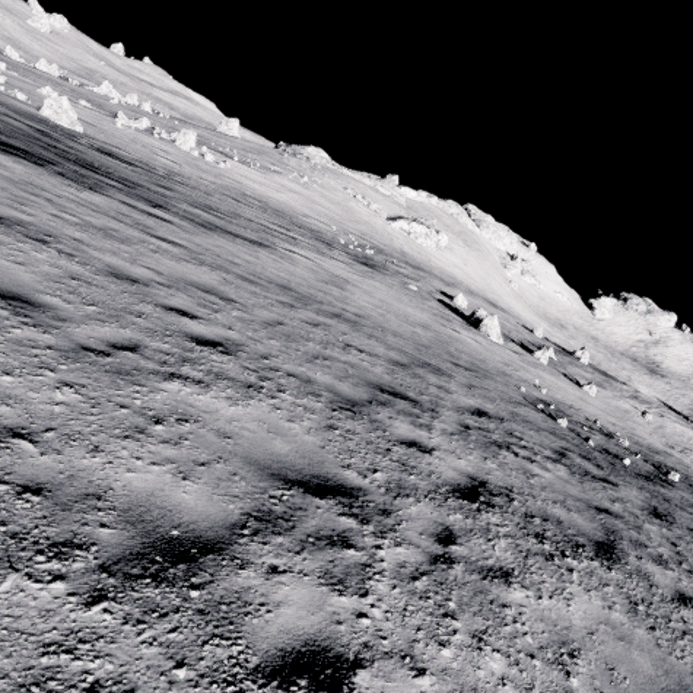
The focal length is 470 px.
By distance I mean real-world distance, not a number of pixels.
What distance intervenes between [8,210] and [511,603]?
9.43m

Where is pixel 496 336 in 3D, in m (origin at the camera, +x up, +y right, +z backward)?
(0.52, 8.71, -26.66)

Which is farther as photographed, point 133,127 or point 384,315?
point 133,127

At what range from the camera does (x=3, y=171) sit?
421 inches

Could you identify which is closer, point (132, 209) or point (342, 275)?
point (132, 209)

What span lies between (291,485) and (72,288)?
4222 mm

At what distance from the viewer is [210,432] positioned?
456cm

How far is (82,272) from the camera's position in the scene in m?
7.14

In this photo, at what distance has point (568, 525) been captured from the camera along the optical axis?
6245 millimetres

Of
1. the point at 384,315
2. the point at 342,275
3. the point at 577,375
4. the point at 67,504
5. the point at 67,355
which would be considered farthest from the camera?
the point at 577,375

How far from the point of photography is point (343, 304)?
1501 centimetres

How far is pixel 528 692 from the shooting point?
3126 millimetres

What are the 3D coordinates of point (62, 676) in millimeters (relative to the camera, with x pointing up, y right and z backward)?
(-1535, -1319, -2095)

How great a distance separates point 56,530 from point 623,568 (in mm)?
6444

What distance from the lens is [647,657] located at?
4.14 m

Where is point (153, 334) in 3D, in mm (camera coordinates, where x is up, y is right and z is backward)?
(122, -2437, -6139)

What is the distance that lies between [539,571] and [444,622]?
1898 mm

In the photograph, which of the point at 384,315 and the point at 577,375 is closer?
the point at 384,315

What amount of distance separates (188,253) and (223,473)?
28.2 ft

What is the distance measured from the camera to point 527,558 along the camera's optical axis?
16.2ft

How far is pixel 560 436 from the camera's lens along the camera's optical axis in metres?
11.7

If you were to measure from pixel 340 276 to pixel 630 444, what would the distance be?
44.3ft

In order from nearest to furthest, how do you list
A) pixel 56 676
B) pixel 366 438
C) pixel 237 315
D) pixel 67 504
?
pixel 56 676 → pixel 67 504 → pixel 366 438 → pixel 237 315
